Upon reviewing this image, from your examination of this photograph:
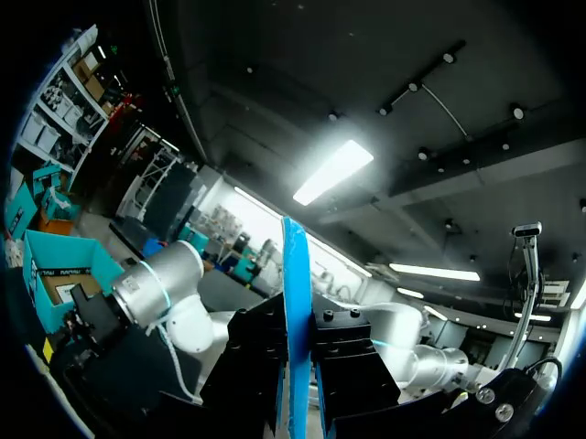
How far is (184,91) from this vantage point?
8.546 feet

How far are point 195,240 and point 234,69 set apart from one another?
2.55 m

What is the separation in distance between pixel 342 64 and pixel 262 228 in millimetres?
4185

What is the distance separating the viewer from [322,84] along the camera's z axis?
1.81m

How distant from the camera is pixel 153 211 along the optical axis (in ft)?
5.42

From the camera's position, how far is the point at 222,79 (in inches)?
92.98

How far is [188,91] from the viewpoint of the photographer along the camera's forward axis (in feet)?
8.70

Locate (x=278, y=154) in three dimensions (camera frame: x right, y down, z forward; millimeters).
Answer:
(-390, -1385, 3568)

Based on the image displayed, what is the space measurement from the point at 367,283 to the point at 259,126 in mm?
5019

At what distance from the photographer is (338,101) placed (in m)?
1.95

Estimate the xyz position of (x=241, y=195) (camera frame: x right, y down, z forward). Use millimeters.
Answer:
(-1548, -813, 5007)

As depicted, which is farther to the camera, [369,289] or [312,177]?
[369,289]

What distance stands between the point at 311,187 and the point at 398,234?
2057mm

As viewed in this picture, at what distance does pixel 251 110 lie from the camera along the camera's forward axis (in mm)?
2812

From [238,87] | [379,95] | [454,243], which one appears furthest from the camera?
[454,243]

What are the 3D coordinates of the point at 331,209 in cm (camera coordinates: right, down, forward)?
(71.7, -33.9, 416.6)

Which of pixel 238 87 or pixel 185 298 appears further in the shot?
pixel 238 87

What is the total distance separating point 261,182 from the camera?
4878 mm

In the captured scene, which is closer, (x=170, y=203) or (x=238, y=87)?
(x=170, y=203)

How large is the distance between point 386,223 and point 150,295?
3.80m

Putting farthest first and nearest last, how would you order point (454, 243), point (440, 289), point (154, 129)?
point (440, 289), point (154, 129), point (454, 243)

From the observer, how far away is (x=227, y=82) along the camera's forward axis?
2.41 metres

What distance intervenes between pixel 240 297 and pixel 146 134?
4.73 m
